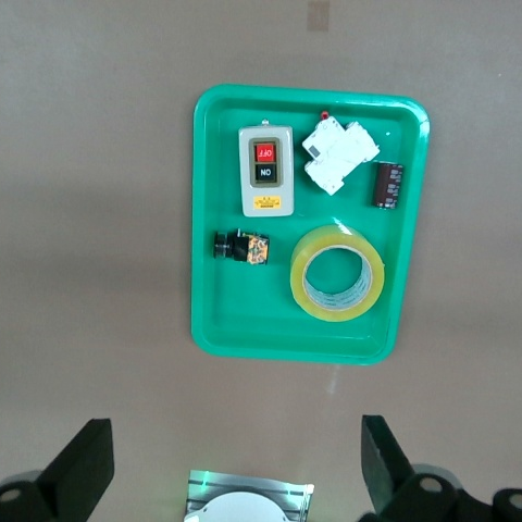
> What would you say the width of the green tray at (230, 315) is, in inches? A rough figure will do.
Best guess: 10 inches.
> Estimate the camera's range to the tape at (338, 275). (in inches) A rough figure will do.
Approximately 21 inches.
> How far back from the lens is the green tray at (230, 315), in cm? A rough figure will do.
57 centimetres, roughly.
